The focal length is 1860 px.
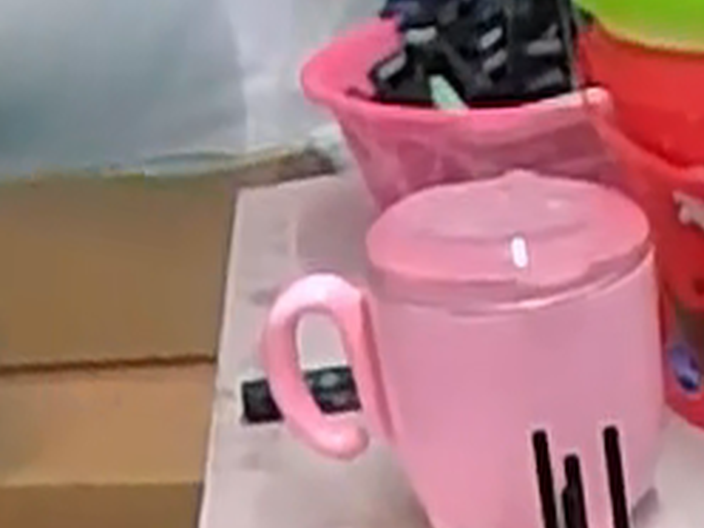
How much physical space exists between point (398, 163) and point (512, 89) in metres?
0.05

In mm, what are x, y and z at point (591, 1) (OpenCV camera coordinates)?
(70, -77, 542)

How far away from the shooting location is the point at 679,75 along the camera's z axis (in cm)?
52.5

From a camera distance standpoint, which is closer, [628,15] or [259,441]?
[628,15]

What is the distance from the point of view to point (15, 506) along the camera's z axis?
5.518 ft

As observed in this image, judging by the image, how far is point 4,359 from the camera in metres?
1.78

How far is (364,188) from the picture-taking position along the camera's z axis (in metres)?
0.77

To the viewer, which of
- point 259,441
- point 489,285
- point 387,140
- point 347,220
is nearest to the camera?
point 489,285

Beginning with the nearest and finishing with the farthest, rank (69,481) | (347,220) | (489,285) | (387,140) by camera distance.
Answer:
(489,285) → (387,140) → (347,220) → (69,481)

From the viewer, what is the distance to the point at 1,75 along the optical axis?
6.658 ft

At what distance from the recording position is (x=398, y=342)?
0.51 m

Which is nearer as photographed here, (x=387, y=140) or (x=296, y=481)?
(x=296, y=481)

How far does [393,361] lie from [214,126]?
121.4 centimetres

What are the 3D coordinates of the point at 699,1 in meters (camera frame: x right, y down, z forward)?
(0.096, -0.073, 0.510)

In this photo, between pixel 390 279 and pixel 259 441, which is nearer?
pixel 390 279

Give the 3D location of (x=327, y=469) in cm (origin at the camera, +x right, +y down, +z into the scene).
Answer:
(-0.7, 6.2, 56.9)

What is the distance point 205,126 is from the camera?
1.74 meters

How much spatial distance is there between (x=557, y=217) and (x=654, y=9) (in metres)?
0.07

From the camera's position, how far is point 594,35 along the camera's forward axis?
55.4 cm

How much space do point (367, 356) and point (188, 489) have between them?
1.04 metres

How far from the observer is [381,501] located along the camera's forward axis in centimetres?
55.5

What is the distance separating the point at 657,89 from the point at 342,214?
0.27 metres

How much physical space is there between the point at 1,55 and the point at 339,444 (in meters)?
1.52
